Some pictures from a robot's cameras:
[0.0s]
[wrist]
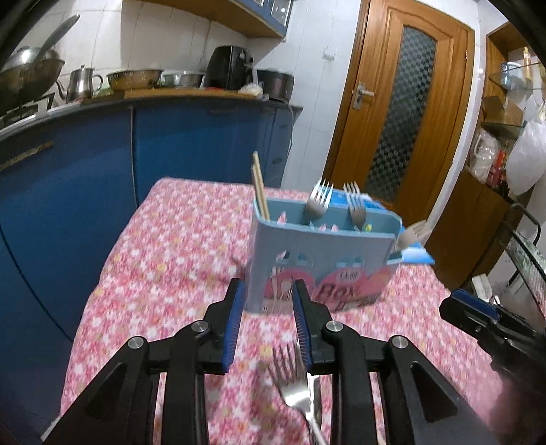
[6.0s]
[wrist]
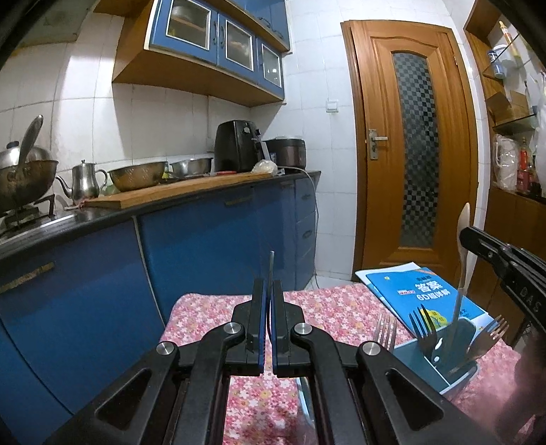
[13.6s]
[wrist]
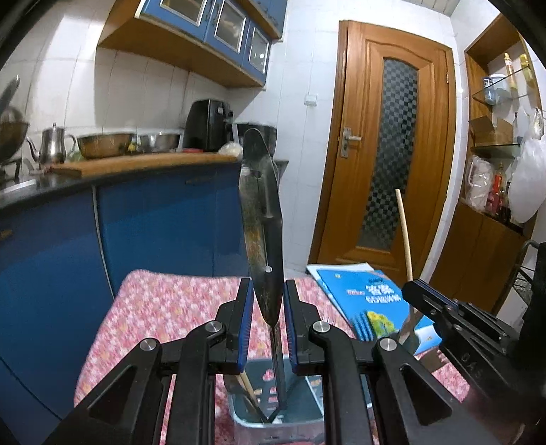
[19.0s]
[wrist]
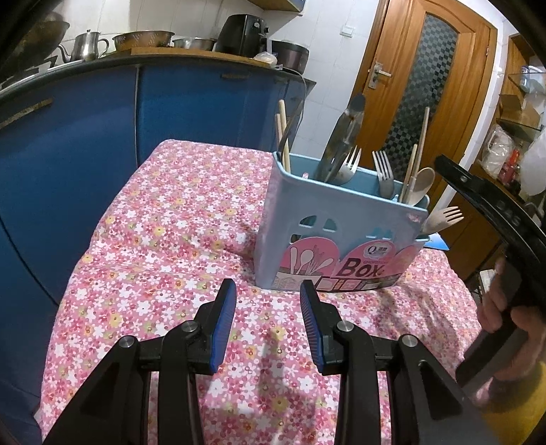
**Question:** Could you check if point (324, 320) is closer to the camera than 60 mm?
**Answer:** No

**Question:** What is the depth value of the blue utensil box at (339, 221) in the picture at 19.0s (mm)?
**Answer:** About 162 mm

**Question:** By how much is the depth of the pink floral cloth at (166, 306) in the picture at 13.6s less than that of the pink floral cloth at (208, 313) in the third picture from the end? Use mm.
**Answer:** 47 mm

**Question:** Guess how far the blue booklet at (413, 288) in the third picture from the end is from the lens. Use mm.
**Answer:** About 376 mm

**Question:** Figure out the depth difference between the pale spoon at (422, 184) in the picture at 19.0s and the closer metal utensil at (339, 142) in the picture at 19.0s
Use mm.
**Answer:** About 33 mm

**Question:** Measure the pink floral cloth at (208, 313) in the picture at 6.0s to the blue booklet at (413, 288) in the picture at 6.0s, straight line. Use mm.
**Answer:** About 417 mm

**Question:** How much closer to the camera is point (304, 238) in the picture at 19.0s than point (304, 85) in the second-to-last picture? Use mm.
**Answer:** 1101 mm

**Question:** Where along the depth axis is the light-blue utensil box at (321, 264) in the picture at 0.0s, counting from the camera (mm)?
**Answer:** About 201 mm

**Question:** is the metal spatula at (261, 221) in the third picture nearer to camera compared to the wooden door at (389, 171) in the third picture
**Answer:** Yes

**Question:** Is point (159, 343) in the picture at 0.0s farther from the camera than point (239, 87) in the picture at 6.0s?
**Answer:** No

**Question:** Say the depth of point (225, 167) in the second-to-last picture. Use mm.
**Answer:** About 805 mm

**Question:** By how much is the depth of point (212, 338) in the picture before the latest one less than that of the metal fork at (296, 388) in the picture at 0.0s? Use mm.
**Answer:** 85 mm

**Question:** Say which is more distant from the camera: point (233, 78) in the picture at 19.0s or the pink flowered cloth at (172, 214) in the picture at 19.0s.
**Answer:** Point (233, 78) in the picture at 19.0s

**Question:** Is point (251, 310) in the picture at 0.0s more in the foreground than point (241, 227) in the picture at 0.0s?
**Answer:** Yes

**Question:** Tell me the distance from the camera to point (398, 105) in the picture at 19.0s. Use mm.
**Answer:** About 1035 mm

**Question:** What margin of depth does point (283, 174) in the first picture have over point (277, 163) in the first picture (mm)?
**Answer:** About 231 mm

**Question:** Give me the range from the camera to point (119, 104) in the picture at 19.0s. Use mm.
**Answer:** About 328 mm

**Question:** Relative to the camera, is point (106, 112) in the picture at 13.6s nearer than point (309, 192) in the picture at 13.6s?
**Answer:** Yes

